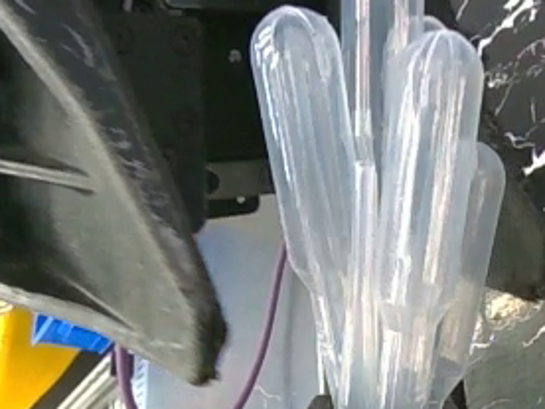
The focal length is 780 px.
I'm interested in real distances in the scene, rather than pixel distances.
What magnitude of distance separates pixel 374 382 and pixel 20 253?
0.246ft

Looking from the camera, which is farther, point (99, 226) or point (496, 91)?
point (496, 91)

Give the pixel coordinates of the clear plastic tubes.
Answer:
[388,182]

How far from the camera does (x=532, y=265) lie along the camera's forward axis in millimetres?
139

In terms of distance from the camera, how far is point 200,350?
0.106 m

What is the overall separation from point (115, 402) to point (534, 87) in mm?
649

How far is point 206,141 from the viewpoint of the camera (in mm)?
195

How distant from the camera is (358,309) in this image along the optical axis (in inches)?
4.71

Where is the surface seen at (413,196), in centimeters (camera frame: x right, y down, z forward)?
(2.1, -0.1, 11.6)

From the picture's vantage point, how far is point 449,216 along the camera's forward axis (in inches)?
4.60

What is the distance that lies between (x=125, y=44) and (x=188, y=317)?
87mm

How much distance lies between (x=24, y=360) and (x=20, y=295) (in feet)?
5.190

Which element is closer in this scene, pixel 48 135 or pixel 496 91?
pixel 48 135

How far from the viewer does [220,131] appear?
0.199 m

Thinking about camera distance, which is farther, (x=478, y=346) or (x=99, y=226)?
(x=478, y=346)

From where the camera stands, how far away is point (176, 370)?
11.1 cm

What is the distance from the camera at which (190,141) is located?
18.4 cm

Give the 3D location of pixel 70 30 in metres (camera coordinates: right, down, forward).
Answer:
(-0.030, -0.026, 0.128)
